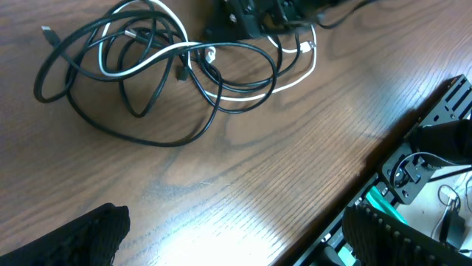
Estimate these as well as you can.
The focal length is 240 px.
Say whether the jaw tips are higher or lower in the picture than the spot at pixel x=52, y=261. higher
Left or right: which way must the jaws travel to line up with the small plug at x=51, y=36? left
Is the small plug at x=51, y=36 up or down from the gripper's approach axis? up
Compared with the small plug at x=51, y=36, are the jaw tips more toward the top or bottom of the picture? bottom
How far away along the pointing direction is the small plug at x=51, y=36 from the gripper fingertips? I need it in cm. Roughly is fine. 22
